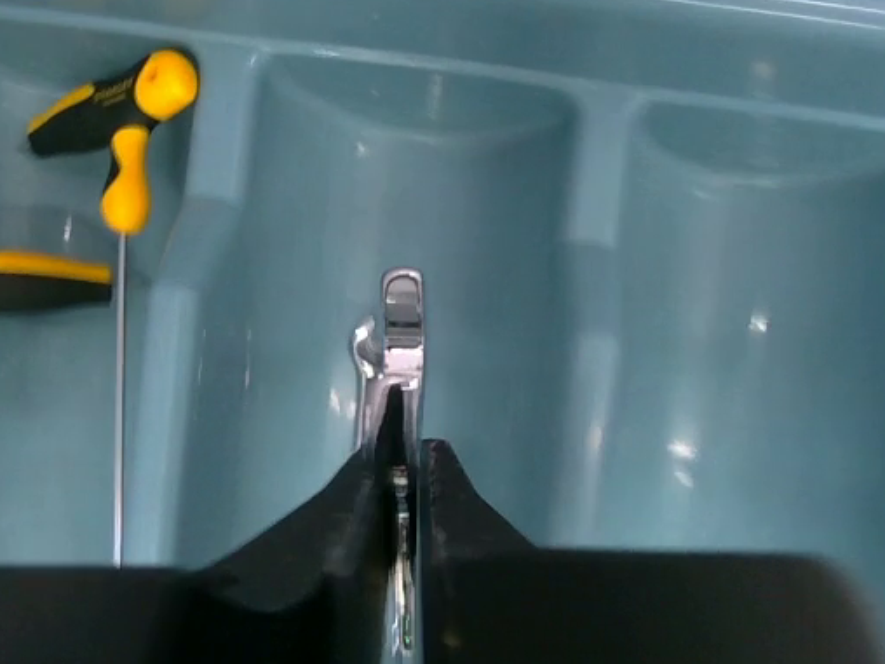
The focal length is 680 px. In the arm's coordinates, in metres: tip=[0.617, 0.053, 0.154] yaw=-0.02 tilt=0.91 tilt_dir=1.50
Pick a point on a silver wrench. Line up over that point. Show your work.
Silver wrench: pixel (401, 323)
Spot straight below the gripper: (405, 452)
Gap right in the image ≈ -0.001 m
Gap up in the image ≈ 0.024 m
Image right, in the arm's axes = (cos(yaw), sin(yaw)) = (cos(-0.02), sin(-0.02)) = (1.000, -0.020)
Image up, in the arm's axes = (-sin(yaw), cos(yaw)) = (0.020, 1.000)
Move = gap right × image right + gap up × image up = -0.001 × (1.000, -0.020) + 0.024 × (0.020, 1.000) = (-0.001, 0.024) m
New position = tip + move = (0.617, 0.053) + (-0.001, 0.024) = (0.616, 0.077) m
Distance to move = √((-0.001)² + 0.024²) = 0.024 m
Lined up before the move (within 0.02 m)? 0.024 ≥ 0.02, so no
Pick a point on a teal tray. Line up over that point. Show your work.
Teal tray: pixel (593, 210)
Spot straight below the gripper: (405, 452)
Gap right in the image ≈ 0.060 m
Gap up in the image ≈ 0.069 m
Image right, in the arm's axes = (cos(yaw), sin(yaw)) = (cos(-0.02), sin(-0.02)) = (1.000, -0.020)
Image up, in the arm's axes = (-sin(yaw), cos(yaw)) = (0.020, 1.000)
Move = gap right × image right + gap up × image up = 0.060 × (1.000, -0.020) + 0.069 × (0.020, 1.000) = (0.061, 0.068) m
New position = tip + move = (0.617, 0.053) + (0.061, 0.068) = (0.678, 0.121) m
Distance to move = √(0.061² + 0.068²) = 0.091 m
Lined up before the move (within 0.02 m)? 0.091 ≥ 0.02, so no
